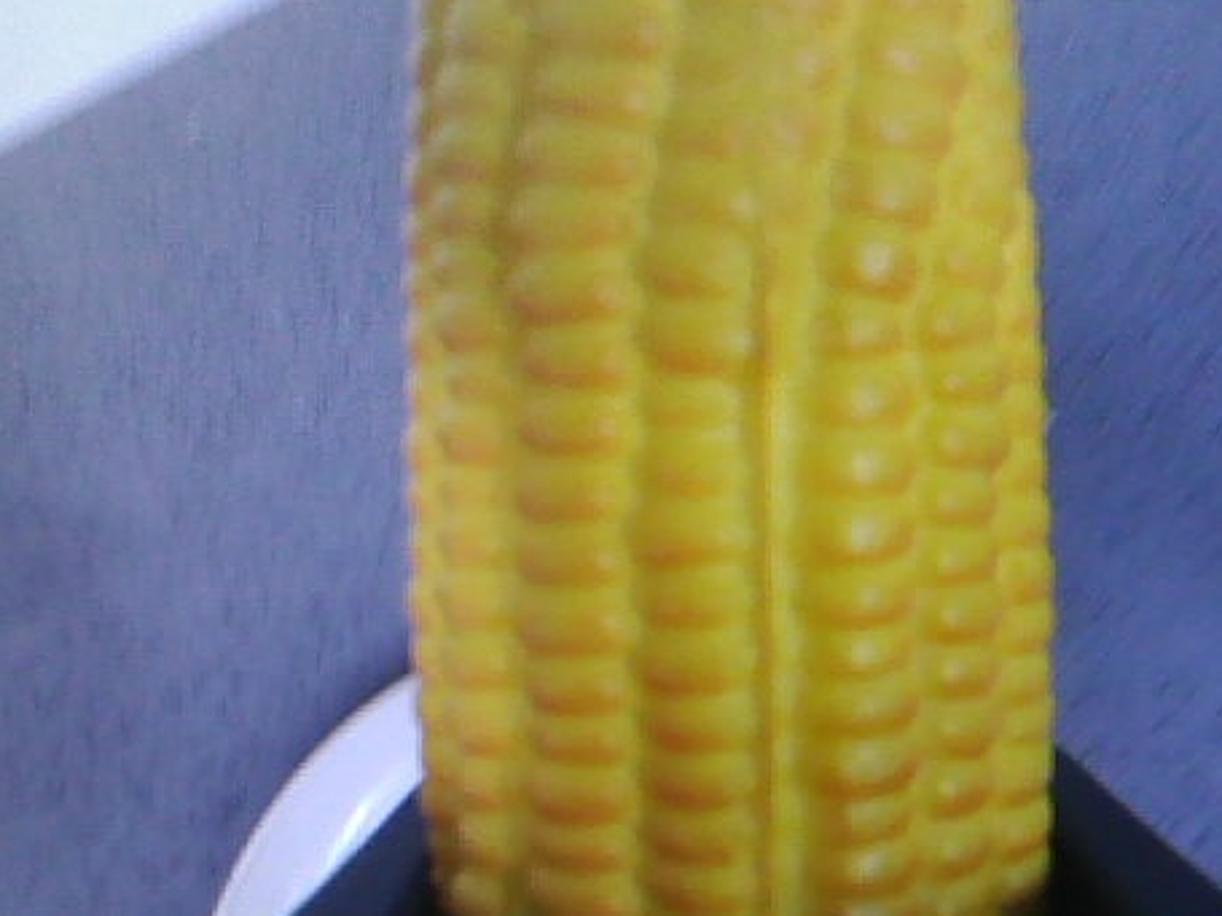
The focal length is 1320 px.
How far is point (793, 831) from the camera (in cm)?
8.9
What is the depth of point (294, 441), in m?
0.414
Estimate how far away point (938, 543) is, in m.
0.091
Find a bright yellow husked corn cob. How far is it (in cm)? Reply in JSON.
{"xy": [731, 565], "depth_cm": 8.6}
